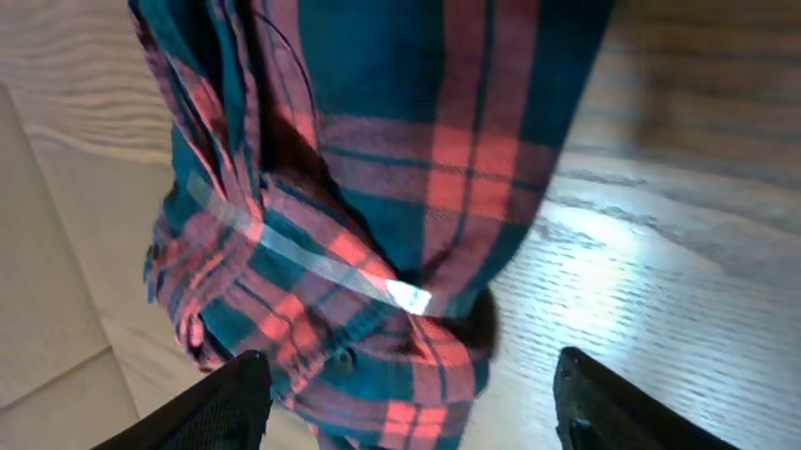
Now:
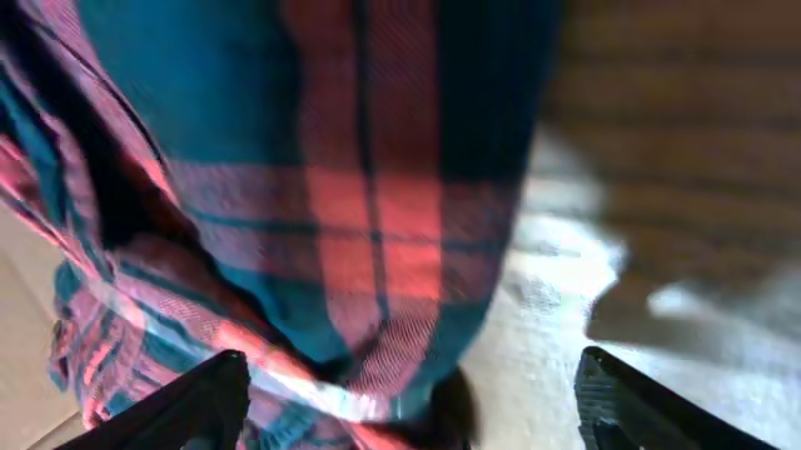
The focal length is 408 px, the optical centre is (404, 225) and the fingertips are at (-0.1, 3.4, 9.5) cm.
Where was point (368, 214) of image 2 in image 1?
[469, 158]
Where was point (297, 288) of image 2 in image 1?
[405, 207]
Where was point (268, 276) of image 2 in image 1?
[385, 198]
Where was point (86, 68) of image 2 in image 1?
[287, 45]
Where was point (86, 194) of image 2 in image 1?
[256, 132]
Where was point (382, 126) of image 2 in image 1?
[490, 104]
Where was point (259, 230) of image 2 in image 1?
[389, 164]
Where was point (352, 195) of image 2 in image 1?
[461, 145]
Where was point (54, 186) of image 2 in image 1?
[238, 124]
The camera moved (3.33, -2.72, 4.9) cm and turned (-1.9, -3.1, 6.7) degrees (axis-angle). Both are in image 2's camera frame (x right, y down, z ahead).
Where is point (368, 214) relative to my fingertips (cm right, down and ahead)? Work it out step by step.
Same point in image 1: (469, 158)
Lens distortion: small
Without the rotation = (469, 158) rotated by (1.9, 3.1, -6.7) degrees = (483, 135)
Shift in x = 483 - 368 = 115 px
Pixels from centre = 483 - 404 = 79 px
Depth = (focal length · move right - pixels from centre · move ahead) / shift = (408 · 3.33 - 79 · 4.9) / 115 = (1358.64 - 387.1) / 115 = 971.54 / 115 = 8.4 cm
Right of the camera = (x - centre x) · depth / focal length = (368 - 404) · 8.4 / 408 = -0.7 cm
Down from the camera = (y - centre y) · depth / focal length = (214 - 225) · 8.4 / 408 = -0.2 cm
From the fingertips = (right, down, depth) - fingertips = (-0.7, -0.2, 8.4) - (-0.1, 3.4, 9.5) = (-0.6, -3.6, -1.1) cm
If I closed now, would that point be between the fingertips? no
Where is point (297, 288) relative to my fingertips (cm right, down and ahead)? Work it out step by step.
Same point in image 1: (405, 207)
Lens distortion: small
Without the rotation = (405, 207) rotated by (1.9, 3.1, -6.7) degrees = (424, 192)
Shift in x = 424 - 297 = 127 px
Pixels from centre = 424 - 404 = 20 px
Depth = (focal length · move right - pixels from centre · move ahead) / shift = (408 · 3.33 - 20 · 4.9) / 127 = (1358.64 - 98) / 127 = 1260.64 / 127 = 9.9 cm
Right of the camera = (x - centre x) · depth / focal length = (297 - 404) · 9.9 / 408 = -2.6 cm
Down from the camera = (y - centre y) · depth / focal length = (288 - 225) · 9.9 / 408 = 1.5 cm
From the fingertips = (right, down, depth) - fingertips = (-2.6, 1.5, 9.9) - (-0.1, 3.4, 9.5) = (-2.5, -1.9, 0.4) cm
If I closed now, would that point be between the fingertips? maybe
